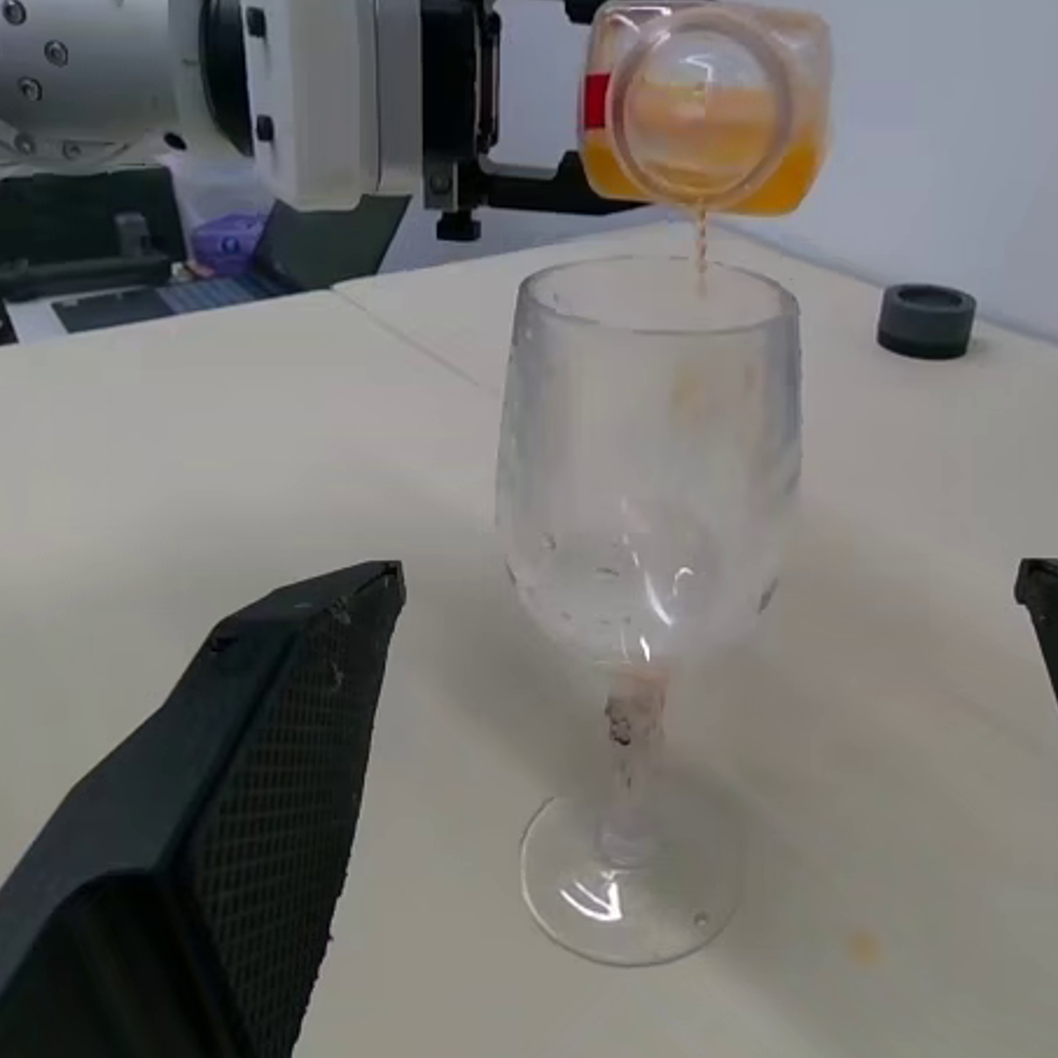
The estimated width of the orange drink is 6 centimetres.
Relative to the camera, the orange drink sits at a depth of 21 centimetres.
